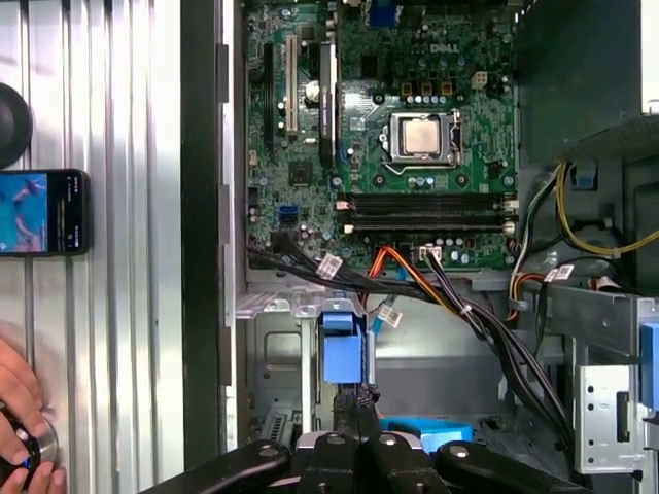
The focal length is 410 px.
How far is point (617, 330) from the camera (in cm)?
24.3
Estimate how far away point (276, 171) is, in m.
0.369
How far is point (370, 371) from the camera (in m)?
0.239
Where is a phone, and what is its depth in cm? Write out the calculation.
Pixel: (44, 203)
Endpoints: (45, 170), (45, 254)
Apparent size = 254 − 170 = 84 px
Real size ≈ 7.8 cm
Distance from the camera = focal length × real size ÷ apparent size = 410 × 7.8 ÷ 84 = 38.1 cm
